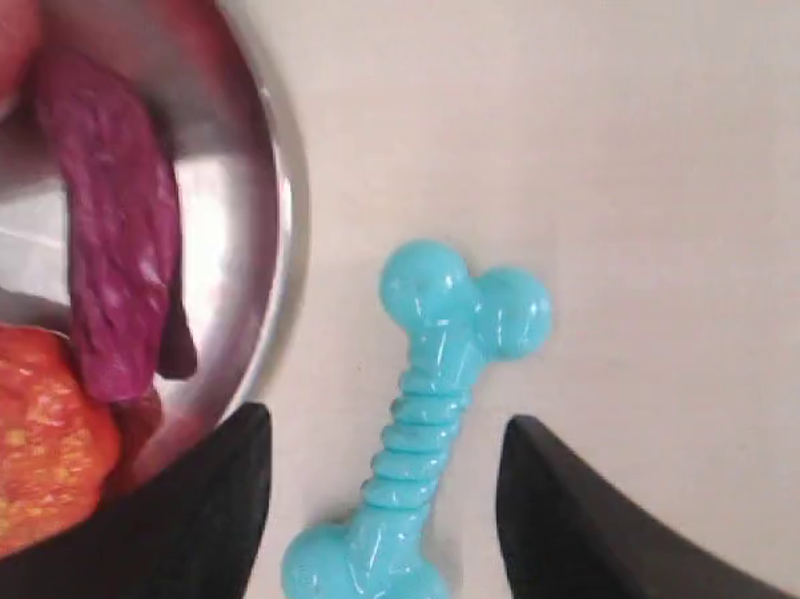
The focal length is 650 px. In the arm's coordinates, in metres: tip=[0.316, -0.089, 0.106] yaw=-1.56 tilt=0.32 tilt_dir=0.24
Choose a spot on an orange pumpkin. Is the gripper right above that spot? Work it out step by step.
Orange pumpkin: pixel (8, 447)
Where the gripper would land: (396, 366)
Offset right in the image ~ -0.117 m
Offset up in the image ~ -0.020 m
Image right, in the arm's axes = (cos(yaw), sin(yaw)) = (cos(-1.56), sin(-1.56)) = (0.011, -1.000)
Image up, in the arm's axes = (-sin(yaw), cos(yaw)) = (1.000, 0.011)
Move = offset right * image right + offset up * image up = -0.117 * (0.011, -1.000) + (-0.020) * (1.000, 0.011) = (-0.021, 0.117) m
New position = tip + move = (0.316, -0.089) + (-0.021, 0.117) = (0.295, 0.028) m
Distance to move = sqrt((-0.021)**2 + 0.117**2) = 0.119 m
Lined up (within 0.02 m)? 0.119 >= 0.02, so no
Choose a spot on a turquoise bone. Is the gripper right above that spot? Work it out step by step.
Turquoise bone: pixel (417, 447)
Where the gripper would land: (396, 366)
Offset right in the image ~ 0.008 m
Offset up in the image ~ -0.024 m
Image right, in the arm's axes = (cos(yaw), sin(yaw)) = (cos(-1.56), sin(-1.56)) = (0.011, -1.000)
Image up, in the arm's axes = (-sin(yaw), cos(yaw)) = (1.000, 0.011)
Move = offset right * image right + offset up * image up = 0.008 * (0.011, -1.000) + (-0.024) * (1.000, 0.011) = (-0.024, -0.008) m
New position = tip + move = (0.316, -0.089) + (-0.024, -0.008) = (0.292, -0.097) m
Distance to move = sqrt((-0.024)**2 + (-0.008)**2) = 0.025 m
Lined up (within 0.02 m)? 0.025 >= 0.02, so no
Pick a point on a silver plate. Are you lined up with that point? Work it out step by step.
Silver plate: pixel (274, 199)
Where the gripper would land: (396, 366)
Offset right in the image ~ -0.046 m
Offset up in the image ~ 0.062 m
Image right, in the arm's axes = (cos(yaw), sin(yaw)) = (cos(-1.56), sin(-1.56)) = (0.011, -1.000)
Image up, in the arm's axes = (-sin(yaw), cos(yaw)) = (1.000, 0.011)
Move = offset right * image right + offset up * image up = -0.046 * (0.011, -1.000) + 0.062 * (1.000, 0.011) = (0.061, 0.047) m
New position = tip + move = (0.316, -0.089) + (0.061, 0.047) = (0.377, -0.042) m
Distance to move = sqrt(0.061**2 + 0.047**2) = 0.077 m
Lined up (within 0.02 m)? 0.077 >= 0.02, so no
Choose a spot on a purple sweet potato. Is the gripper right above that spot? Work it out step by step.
Purple sweet potato: pixel (109, 225)
Where the gripper would land: (396, 366)
Offset right in the image ~ -0.095 m
Offset up in the image ~ 0.049 m
Image right, in the arm's axes = (cos(yaw), sin(yaw)) = (cos(-1.56), sin(-1.56)) = (0.011, -1.000)
Image up, in the arm's axes = (-sin(yaw), cos(yaw)) = (1.000, 0.011)
Move = offset right * image right + offset up * image up = -0.095 * (0.011, -1.000) + 0.049 * (1.000, 0.011) = (0.048, 0.096) m
New position = tip + move = (0.316, -0.089) + (0.048, 0.096) = (0.364, 0.007) m
Distance to move = sqrt(0.048**2 + 0.096**2) = 0.107 m
Lined up (within 0.02 m)? 0.107 >= 0.02, so no
